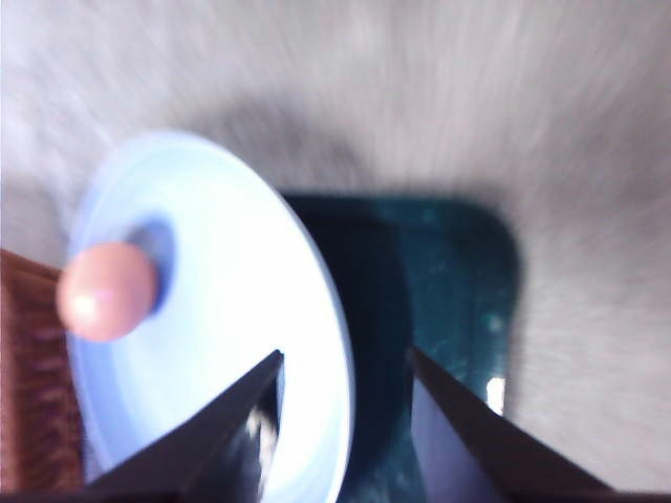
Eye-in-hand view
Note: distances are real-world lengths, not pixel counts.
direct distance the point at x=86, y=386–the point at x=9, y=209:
196 millimeters
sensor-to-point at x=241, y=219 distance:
215 millimeters
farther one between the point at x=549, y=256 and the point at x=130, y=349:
the point at x=130, y=349
